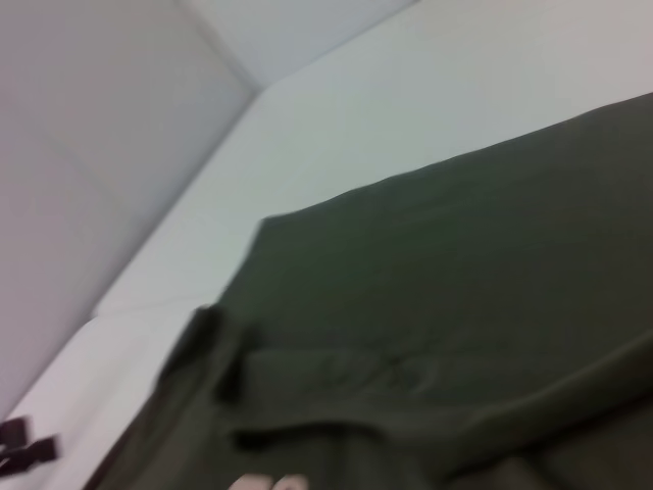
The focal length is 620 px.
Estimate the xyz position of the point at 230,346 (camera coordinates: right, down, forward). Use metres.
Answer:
(-0.093, 0.091, 0.561)

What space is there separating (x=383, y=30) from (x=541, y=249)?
27.71 inches

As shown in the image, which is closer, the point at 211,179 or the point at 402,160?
the point at 402,160

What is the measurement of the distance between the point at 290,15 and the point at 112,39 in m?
0.297

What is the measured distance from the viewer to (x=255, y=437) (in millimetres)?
438

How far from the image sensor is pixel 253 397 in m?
0.477

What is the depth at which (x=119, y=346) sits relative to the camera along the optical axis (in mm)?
734

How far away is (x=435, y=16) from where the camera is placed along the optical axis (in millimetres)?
885

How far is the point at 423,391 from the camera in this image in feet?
1.189

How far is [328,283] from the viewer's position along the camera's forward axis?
532mm

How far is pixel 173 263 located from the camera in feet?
2.723

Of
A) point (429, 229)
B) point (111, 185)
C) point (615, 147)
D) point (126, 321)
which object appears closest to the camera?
point (615, 147)

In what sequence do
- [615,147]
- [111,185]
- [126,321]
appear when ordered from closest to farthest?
1. [615,147]
2. [126,321]
3. [111,185]

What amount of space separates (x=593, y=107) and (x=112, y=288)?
0.710 metres

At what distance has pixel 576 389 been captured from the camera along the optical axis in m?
0.280

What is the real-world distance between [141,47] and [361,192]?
633 mm

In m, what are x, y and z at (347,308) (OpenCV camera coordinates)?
(0.011, 0.049, 0.483)

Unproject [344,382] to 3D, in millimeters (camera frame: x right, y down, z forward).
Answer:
(8, 92, 419)

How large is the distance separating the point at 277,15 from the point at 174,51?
194 millimetres

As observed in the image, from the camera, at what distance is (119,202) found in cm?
98.1

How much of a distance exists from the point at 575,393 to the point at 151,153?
892 millimetres

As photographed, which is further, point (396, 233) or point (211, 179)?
point (211, 179)
